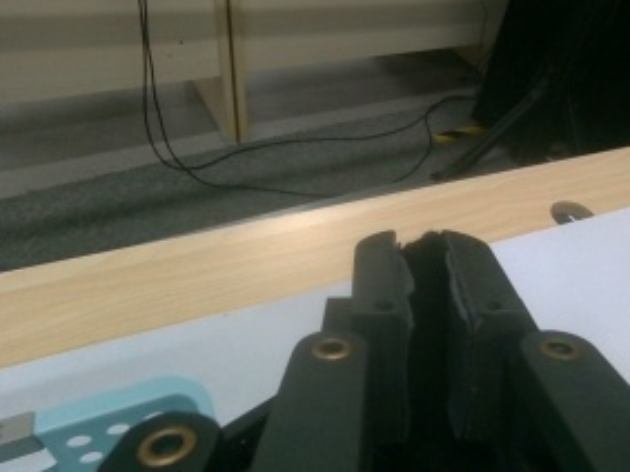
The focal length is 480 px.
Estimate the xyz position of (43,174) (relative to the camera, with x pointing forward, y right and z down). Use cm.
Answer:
(144.6, -75.2, -17.1)

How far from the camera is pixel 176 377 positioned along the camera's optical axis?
8.46 inches

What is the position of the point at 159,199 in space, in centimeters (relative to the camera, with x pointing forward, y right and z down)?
(140.2, -42.7, -10.2)

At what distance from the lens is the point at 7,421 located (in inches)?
7.94

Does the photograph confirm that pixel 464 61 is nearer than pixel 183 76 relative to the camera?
No

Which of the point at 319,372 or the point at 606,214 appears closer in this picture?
the point at 319,372

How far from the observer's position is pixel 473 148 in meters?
1.499

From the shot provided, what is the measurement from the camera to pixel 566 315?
35.1 centimetres

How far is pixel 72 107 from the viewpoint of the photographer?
1670 millimetres

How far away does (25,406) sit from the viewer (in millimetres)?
293

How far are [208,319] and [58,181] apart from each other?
4.197ft

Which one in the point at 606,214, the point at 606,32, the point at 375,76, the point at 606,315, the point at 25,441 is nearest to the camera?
the point at 25,441

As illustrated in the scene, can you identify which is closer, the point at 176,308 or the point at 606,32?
the point at 176,308

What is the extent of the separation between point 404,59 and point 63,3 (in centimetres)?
137.1

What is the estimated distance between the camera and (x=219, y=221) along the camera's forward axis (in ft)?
4.455

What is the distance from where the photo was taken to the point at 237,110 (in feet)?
4.981

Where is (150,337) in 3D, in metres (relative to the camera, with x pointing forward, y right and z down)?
(0.326, -0.105, 0.066)

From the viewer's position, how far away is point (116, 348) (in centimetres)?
32.0

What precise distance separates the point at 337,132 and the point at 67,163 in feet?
2.700

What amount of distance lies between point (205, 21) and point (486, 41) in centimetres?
101.9

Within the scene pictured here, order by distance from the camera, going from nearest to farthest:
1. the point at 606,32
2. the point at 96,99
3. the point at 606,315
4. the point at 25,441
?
the point at 25,441 → the point at 606,315 → the point at 606,32 → the point at 96,99

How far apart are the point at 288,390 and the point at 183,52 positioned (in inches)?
55.25

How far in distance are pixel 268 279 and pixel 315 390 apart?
0.332 m
